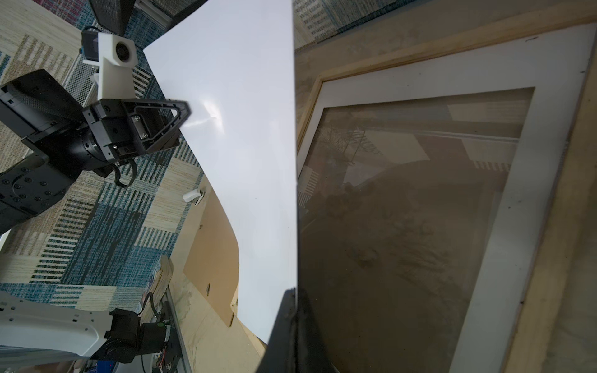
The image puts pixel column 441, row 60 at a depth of 10.0 inches.
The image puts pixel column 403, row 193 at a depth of 9.4 inches.
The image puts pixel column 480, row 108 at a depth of 8.3 inches.
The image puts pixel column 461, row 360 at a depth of 6.6 inches.
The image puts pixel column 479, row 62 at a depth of 8.8 inches.
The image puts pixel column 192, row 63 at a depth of 8.8 inches.
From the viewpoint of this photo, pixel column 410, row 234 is 8.7 inches away.
